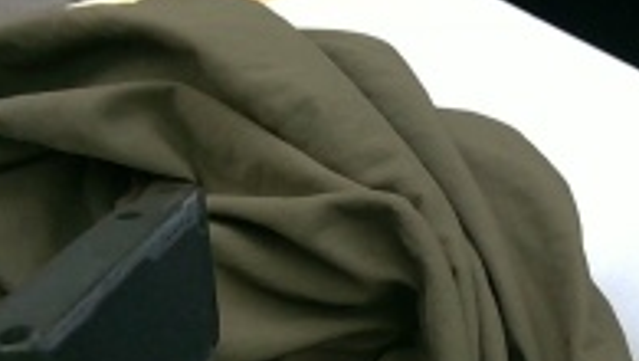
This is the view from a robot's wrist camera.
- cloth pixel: [303, 270]
